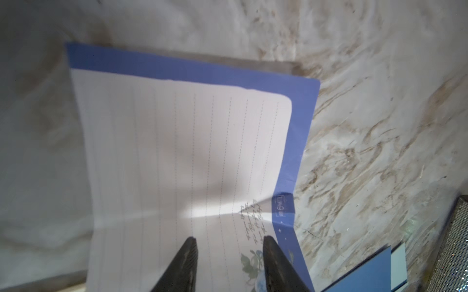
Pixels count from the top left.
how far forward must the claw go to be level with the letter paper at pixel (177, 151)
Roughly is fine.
2 cm

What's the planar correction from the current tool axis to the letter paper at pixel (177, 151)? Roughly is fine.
3 cm left / 5 cm up

